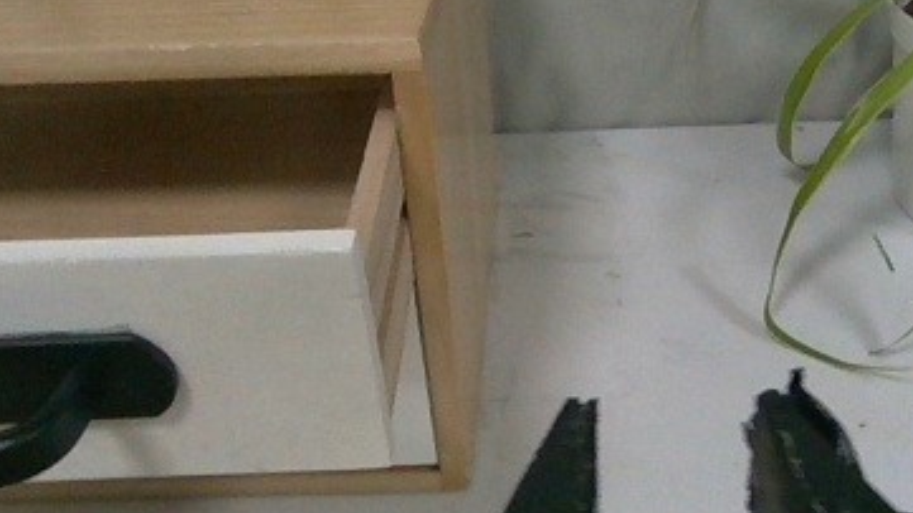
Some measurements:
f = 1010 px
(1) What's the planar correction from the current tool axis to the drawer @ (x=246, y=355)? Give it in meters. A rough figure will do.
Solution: In the tool frame, pointing the fingers straight at the drawer @ (x=246, y=355) calls for a shift of 0.09 meters to the left and 0.10 meters down.
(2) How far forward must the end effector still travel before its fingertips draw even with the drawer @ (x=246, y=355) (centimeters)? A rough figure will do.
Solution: The drawer @ (x=246, y=355) lies ahead of the gripper tips, along the gripper axis, by 13 centimeters.
